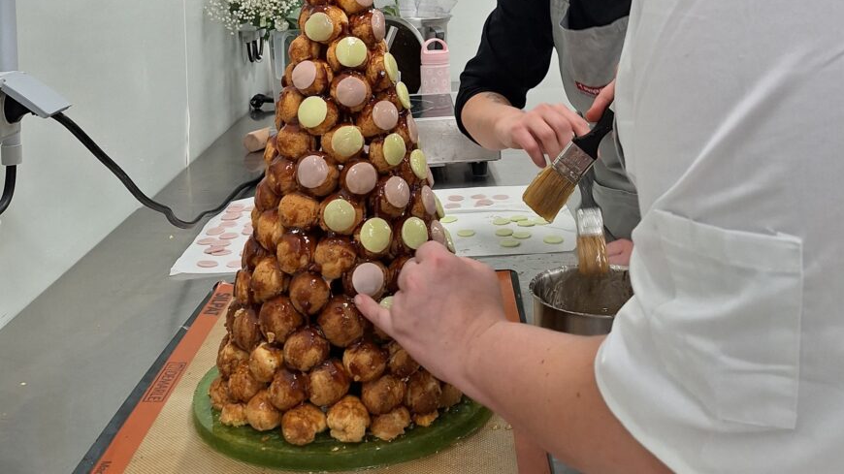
narrower than 0.02 m, the pastry brush at column 566, row 172? Format: JSON

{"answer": false}

